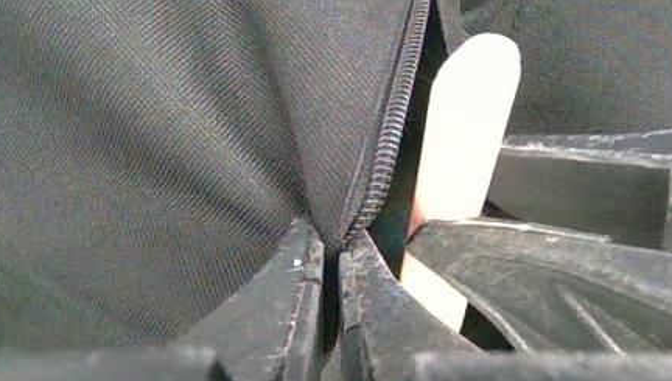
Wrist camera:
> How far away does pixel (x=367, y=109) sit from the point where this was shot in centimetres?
About 15.7 cm.
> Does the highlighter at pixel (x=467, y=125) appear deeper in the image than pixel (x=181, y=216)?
No.
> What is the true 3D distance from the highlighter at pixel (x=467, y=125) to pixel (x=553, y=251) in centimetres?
Roughly 3.2 cm in a straight line.
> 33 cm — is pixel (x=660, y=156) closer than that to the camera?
Yes.
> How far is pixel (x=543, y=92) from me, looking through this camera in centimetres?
That's 22.5 cm.
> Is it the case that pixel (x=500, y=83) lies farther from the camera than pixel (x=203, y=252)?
No.
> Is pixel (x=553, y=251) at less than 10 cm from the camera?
No.
